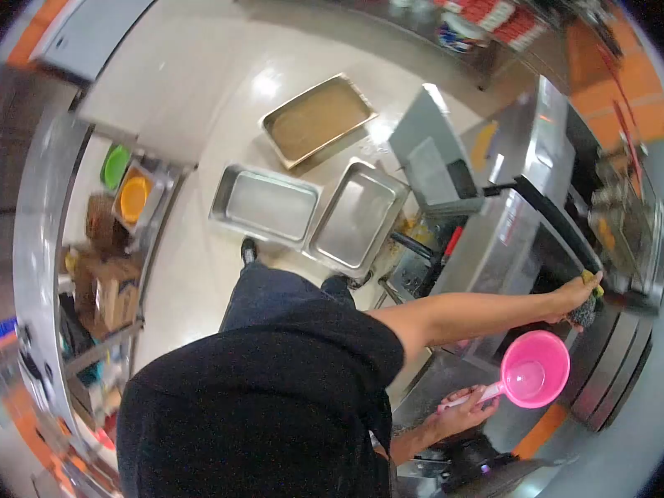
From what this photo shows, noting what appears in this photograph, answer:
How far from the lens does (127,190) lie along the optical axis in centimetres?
105.0

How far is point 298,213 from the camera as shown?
1283mm

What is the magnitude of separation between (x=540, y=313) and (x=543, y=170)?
38.6 centimetres

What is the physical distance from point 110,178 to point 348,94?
143.0cm

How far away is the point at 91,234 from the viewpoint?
40.27 inches

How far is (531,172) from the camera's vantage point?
0.455 meters

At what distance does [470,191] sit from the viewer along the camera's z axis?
0.668 m

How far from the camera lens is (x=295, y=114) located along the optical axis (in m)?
1.158

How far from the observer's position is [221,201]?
1248mm

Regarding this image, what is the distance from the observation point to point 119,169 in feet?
3.350

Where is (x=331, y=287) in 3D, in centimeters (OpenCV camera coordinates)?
(0.0, 18.5, 122.9)

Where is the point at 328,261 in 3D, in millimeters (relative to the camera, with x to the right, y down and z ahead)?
(-18, 60, 1244)

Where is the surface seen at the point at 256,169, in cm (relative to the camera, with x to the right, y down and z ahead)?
(-40.5, -43.1, 128.9)

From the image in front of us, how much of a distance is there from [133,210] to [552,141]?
175.4cm

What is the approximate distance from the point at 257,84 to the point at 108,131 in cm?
100.6

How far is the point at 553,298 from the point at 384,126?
1.342 m

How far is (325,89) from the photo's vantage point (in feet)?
3.652

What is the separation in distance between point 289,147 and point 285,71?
0.668 metres
